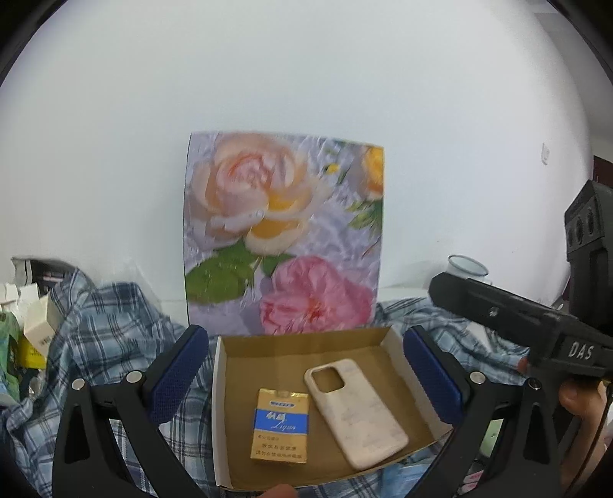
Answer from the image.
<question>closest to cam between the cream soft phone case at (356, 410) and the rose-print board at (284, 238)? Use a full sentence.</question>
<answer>The cream soft phone case at (356, 410) and the rose-print board at (284, 238) differ in depth, and the closer of them is the cream soft phone case.</answer>
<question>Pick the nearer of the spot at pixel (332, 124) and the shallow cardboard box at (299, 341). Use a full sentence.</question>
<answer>In this photo, of the spot at pixel (332, 124) and the shallow cardboard box at (299, 341), the one closer to the camera is the shallow cardboard box at (299, 341).</answer>
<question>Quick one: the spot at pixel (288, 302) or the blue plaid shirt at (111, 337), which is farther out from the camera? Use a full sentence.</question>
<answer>Of the blue plaid shirt at (111, 337) and the spot at pixel (288, 302), the one sitting further away is the spot at pixel (288, 302).</answer>
